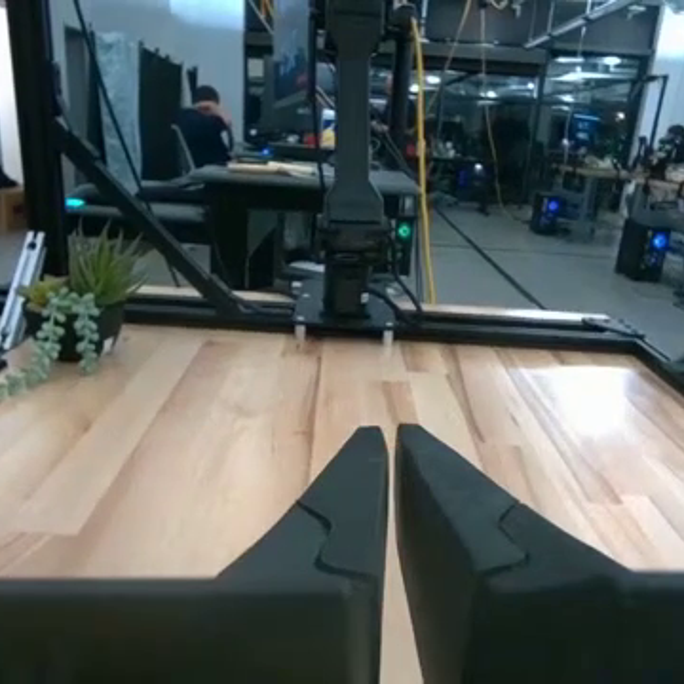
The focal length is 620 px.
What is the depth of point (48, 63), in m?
0.667
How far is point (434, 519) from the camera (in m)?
0.076
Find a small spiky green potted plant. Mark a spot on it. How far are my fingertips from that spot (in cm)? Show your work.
Where the fingertips would meet: at (392, 451), depth ≈ 10.9 cm
Small spiky green potted plant: at (75, 304), depth ≈ 59.8 cm
Forward = object depth − fingertip depth = 59.8 − 10.9 = 48.9 cm
Right of the fingertips ≈ -26.2 cm
Down from the fingertips ≈ -5.9 cm
Straight-line distance = √(forward² + right² + down²) = √(48.9² + (-26.2)² + (-5.9)²) = 55.8 cm
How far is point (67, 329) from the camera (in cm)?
60.5
